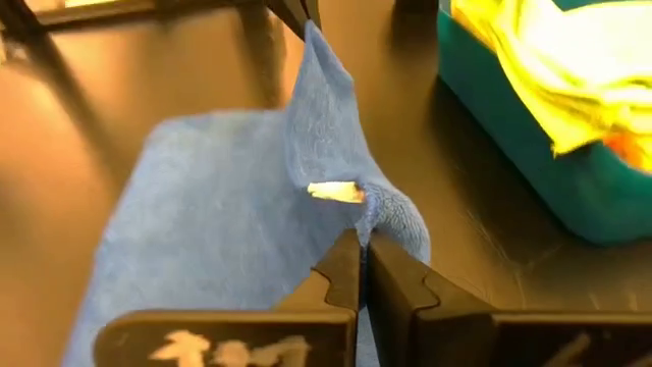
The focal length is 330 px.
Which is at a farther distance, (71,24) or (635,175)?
(71,24)

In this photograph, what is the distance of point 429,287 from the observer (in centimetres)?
6.6

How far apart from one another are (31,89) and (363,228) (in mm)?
473

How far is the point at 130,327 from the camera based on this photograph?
0.116ft

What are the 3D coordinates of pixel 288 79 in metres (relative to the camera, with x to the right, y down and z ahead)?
(-0.043, -0.117, 0.363)

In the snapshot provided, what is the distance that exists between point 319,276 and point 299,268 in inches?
5.48

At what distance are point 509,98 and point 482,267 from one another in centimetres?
11.8

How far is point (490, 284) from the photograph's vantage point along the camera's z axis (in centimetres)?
19.1

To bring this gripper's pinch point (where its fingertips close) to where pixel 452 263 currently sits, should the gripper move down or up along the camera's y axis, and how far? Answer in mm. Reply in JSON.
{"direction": "down", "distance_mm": 29}

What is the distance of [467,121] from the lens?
29.4 centimetres

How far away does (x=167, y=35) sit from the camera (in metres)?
0.469

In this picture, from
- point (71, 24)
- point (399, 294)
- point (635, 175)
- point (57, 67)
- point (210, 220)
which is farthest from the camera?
point (71, 24)

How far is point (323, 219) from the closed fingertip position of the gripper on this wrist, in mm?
119

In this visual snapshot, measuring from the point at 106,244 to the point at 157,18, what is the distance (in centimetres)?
43.5

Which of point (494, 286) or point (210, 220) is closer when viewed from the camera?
point (494, 286)

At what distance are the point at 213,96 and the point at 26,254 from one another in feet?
0.680

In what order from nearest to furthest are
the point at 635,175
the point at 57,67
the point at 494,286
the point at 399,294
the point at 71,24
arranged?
the point at 399,294 → the point at 635,175 → the point at 494,286 → the point at 57,67 → the point at 71,24

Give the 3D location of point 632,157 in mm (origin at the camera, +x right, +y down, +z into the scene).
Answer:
(155, -14, 166)

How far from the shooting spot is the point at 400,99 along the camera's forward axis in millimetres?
324

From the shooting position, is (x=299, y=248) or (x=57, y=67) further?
(x=57, y=67)

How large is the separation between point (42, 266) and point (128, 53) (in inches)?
12.74

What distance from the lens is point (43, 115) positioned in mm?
345

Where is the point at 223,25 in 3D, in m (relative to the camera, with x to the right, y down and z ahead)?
(-0.151, -0.232, 0.477)

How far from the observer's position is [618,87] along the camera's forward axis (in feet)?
0.591

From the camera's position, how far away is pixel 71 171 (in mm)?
281

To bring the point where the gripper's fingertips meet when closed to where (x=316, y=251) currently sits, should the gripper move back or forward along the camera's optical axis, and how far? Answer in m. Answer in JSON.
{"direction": "forward", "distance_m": 0.104}

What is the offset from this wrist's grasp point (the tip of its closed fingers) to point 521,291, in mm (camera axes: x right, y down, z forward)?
(100, 42, 78)
